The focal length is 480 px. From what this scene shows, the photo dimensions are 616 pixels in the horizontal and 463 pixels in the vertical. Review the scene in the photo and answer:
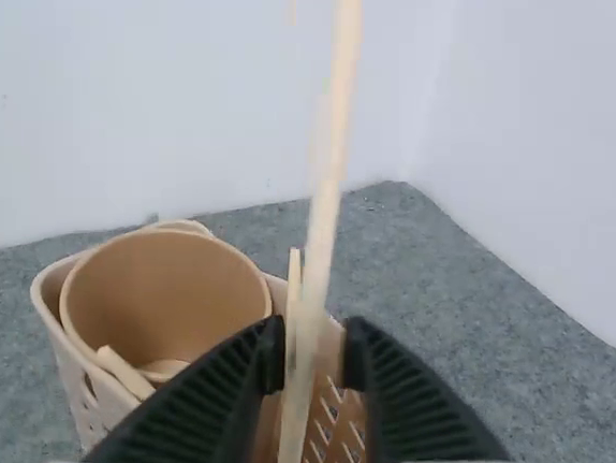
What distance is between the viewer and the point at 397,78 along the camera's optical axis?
0.553m

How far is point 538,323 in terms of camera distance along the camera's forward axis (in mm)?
489

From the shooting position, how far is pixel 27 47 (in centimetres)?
38.3

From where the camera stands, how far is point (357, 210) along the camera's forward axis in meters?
0.602

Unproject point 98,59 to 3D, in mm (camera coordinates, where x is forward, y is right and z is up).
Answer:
(409, -174, 142)

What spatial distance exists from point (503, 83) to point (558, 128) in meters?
0.077

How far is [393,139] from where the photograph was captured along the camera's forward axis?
0.609 m

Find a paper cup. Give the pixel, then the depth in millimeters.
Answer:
[162, 281], 240 millimeters

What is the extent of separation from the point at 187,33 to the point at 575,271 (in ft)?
1.397

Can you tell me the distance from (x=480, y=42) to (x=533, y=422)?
37.5cm

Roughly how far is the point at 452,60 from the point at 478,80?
43 millimetres

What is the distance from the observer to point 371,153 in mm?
608

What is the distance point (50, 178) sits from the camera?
1.475 feet

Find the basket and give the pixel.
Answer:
(47, 298)

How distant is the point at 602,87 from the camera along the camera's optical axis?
0.410 meters

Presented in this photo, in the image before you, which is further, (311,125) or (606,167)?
(311,125)

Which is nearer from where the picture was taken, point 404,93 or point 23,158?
point 23,158

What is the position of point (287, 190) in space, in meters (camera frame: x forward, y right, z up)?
(0.579, -0.025, 0.049)

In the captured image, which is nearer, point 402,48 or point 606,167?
point 606,167
